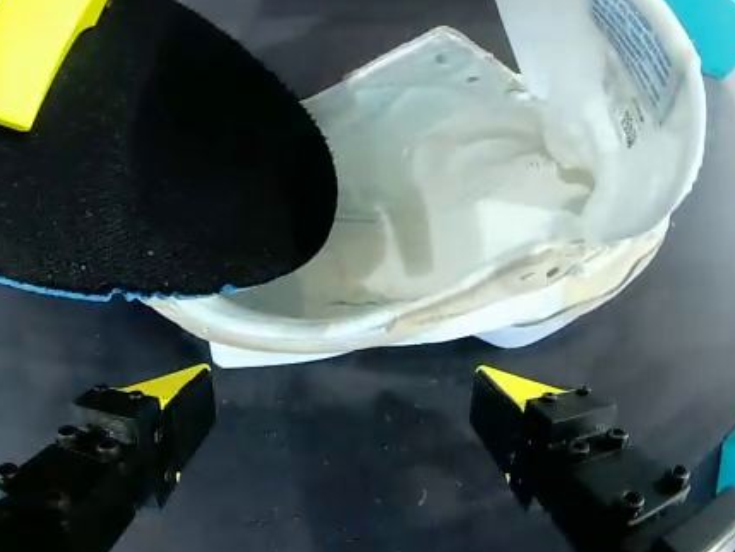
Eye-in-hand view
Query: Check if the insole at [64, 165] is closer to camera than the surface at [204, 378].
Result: Yes.
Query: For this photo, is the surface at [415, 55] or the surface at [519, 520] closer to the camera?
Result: The surface at [415, 55].
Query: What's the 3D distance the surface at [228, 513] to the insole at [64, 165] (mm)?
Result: 193 millimetres.
